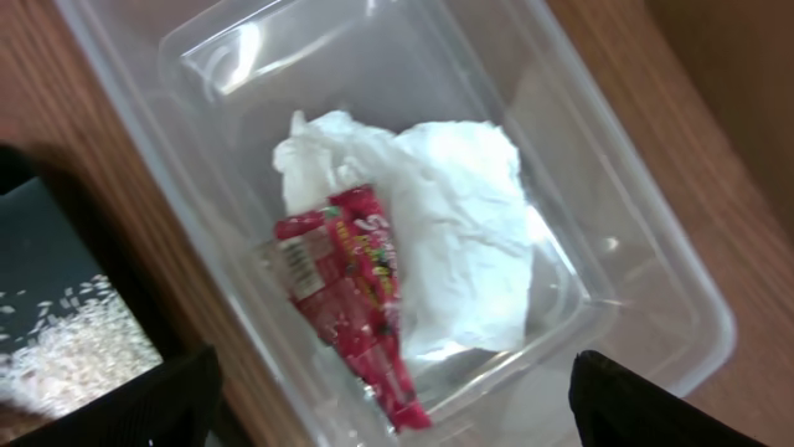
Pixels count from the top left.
Prompt: If you want to line up with the red snack wrapper near (354, 291), is it a left or a right move?
Response: left

Prompt: How far do the arm's fingertips sit from the black tray near (50, 286)? (Unit: centimeters)
Response: 27.7 centimeters

Prompt: Left or right of the claw is the tub near (645, 224)?
Response: right

Prompt: Q: lateral offset of the crumpled white napkin near (458, 224) from the end effector's fingertips. (Unit: centimeters)
Response: right: 3.8 centimeters

